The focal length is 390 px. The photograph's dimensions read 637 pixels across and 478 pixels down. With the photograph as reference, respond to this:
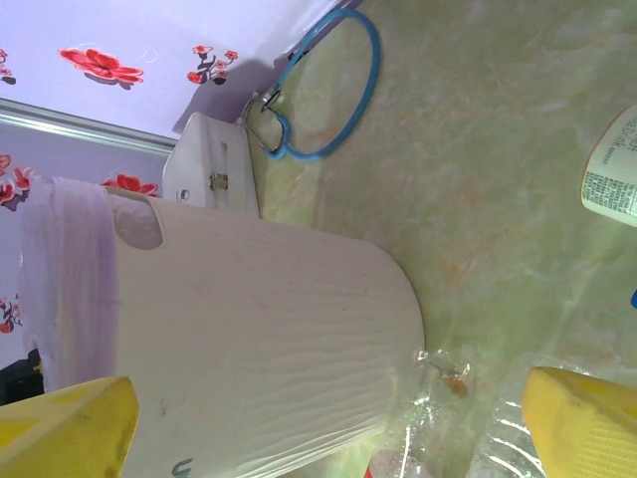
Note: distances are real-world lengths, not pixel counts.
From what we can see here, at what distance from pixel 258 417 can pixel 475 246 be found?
0.745 feet

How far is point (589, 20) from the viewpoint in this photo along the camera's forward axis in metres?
0.28

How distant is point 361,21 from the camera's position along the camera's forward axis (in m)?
0.48

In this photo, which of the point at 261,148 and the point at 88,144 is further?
the point at 88,144

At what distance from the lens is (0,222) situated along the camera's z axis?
689 mm

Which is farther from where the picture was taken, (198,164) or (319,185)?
(198,164)

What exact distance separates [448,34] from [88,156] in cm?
73.6

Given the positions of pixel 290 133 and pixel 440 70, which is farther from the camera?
pixel 290 133

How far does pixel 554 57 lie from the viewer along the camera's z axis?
0.30 m

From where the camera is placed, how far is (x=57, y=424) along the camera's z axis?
0.07 meters

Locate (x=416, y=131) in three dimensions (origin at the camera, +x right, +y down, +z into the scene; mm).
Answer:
(99, -112, 402)

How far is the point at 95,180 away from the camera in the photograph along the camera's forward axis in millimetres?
795

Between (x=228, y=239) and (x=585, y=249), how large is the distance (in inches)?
9.81

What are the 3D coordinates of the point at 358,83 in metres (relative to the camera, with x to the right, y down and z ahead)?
(0.047, -0.195, 0.481)

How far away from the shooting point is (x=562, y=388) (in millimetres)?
78

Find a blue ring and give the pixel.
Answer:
(328,90)

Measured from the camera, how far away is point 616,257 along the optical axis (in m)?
0.26

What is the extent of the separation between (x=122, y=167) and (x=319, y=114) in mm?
517
